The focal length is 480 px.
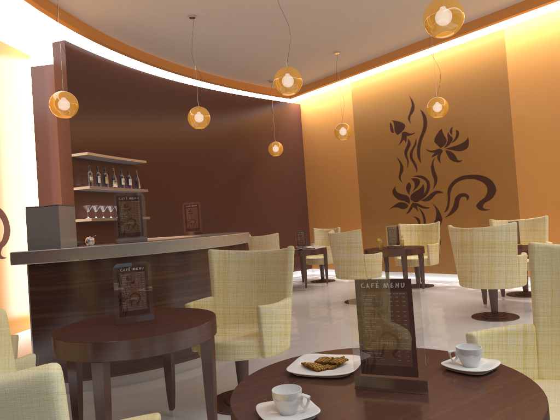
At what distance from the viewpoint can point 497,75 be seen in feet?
24.6

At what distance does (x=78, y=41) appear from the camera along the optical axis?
22.0ft

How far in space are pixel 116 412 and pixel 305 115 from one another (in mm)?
8487

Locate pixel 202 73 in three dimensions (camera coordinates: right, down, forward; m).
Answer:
(-1.41, -2.48, 8.78)

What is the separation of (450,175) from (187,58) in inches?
189

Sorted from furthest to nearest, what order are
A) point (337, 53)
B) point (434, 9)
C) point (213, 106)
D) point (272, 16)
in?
point (213, 106) → point (337, 53) → point (272, 16) → point (434, 9)

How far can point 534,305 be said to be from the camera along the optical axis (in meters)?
2.05

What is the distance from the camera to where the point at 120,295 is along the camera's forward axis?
106 inches

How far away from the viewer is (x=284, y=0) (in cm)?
618

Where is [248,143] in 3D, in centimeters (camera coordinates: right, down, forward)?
(-64, -136, 984)

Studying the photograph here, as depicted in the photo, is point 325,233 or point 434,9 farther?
point 325,233

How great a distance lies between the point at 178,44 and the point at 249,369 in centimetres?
530

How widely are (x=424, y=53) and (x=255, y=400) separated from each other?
26.3 feet

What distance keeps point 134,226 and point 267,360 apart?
160cm

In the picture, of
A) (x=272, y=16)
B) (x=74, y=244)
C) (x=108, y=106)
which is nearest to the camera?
(x=74, y=244)

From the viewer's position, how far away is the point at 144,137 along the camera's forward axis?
25.8ft

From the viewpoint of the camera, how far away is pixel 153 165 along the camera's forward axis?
7992mm

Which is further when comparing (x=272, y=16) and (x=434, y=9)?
(x=272, y=16)

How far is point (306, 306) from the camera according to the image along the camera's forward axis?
21.9 feet

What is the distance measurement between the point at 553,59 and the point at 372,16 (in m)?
2.63

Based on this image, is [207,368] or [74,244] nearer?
[207,368]

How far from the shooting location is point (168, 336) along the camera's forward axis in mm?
2350

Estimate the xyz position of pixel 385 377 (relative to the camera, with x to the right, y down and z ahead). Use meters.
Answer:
(0.30, 0.48, 1.40)
